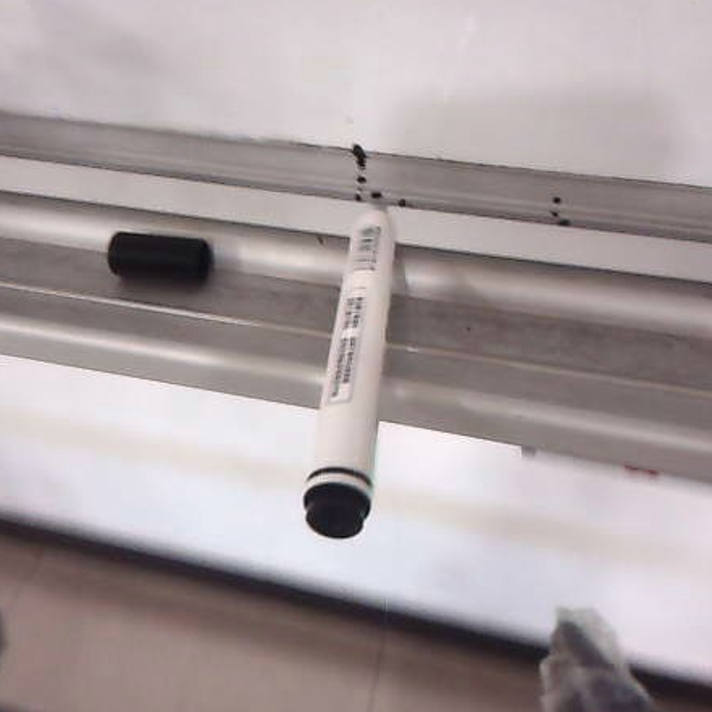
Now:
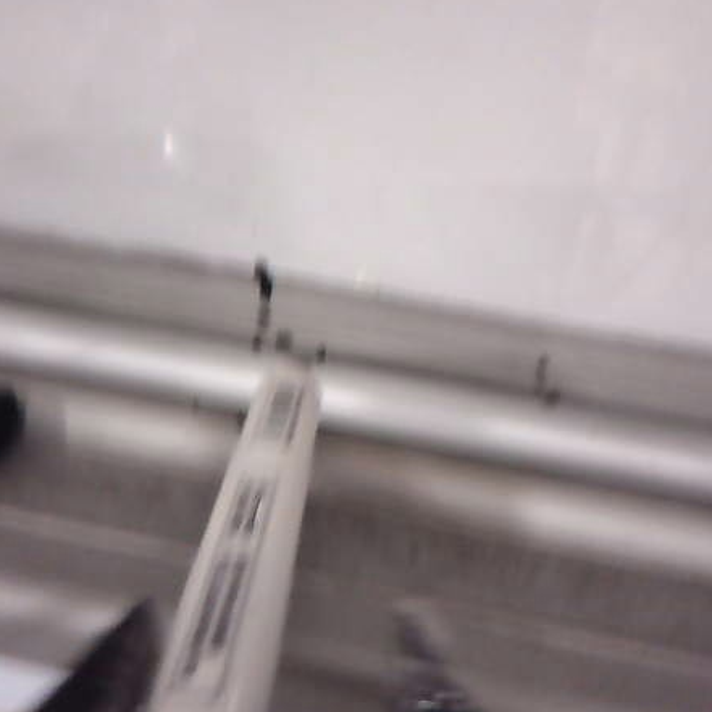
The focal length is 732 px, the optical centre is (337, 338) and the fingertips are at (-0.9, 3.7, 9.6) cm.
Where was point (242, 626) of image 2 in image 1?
[357, 368]
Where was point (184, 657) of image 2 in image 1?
[331, 389]
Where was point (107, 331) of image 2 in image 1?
[259, 196]
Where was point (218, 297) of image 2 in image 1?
[330, 168]
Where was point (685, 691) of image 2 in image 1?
[632, 400]
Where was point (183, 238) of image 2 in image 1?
[301, 128]
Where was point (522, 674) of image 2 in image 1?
[532, 395]
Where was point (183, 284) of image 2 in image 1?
[305, 161]
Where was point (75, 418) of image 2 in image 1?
[245, 255]
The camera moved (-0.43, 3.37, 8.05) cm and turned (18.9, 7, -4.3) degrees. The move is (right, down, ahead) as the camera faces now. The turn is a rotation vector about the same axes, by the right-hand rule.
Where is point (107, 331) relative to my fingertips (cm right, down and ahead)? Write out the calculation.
Match in image 1: (259, 196)
Lens distortion: small
With the camera's turn undone = (259, 196) rotated by (-18.9, -7, 4.3) degrees = (169, 431)
Shift in y = 431 - 331 = 100 px
Pixels from centre = 431 - 338 = 93 px
Depth = (focal length × move down - pixels from centre × move ahead) / shift = (732 × 3.37 - 93 × 8.05) / 100 = (2466.84 - 748.65) / 100 = 1718.19 / 100 = 17.2 cm
Right of the camera = (x - centre x) × depth / focal length = (107 - 337) × 17.2 / 732 = -5.4 cm
Down from the camera = (y - centre y) × depth / focal length = (331 - 338) × 17.2 / 732 = -0.2 cm
Offset = (right, down, depth) - fingertips = (-5.4, -0.2, 17.2) - (-0.9, 3.7, 9.6) = (-4.5, -3.9, 7.6) cm
Between the fingers? no
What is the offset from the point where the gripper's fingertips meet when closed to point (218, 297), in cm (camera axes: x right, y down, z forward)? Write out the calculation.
Match in image 1: (330, 168)
Lens distortion: small
With the camera's turn undone = (330, 168) rotated by (-18.9, -7, 4.3) degrees = (244, 409)
Shift in y = 409 - 297 = 112 px
Pixels from centre = 409 - 338 = 71 px
Depth = (focal length × move down - pixels from centre × move ahead) / shift = (732 × 3.37 - 71 × 8.05) / 112 = (2466.84 - 571.55) / 112 = 1895.29 / 112 = 16.9 cm
Right of the camera = (x - centre x) × depth / focal length = (218 - 337) × 16.9 / 732 = -2.7 cm
Down from the camera = (y - centre y) × depth / focal length = (297 - 338) × 16.9 / 732 = -0.9 cm
Offset = (right, down, depth) - fingertips = (-2.7, -0.9, 16.9) - (-0.9, 3.7, 9.6) = (-1.8, -4.6, 7.3) cm
Between the fingers? no
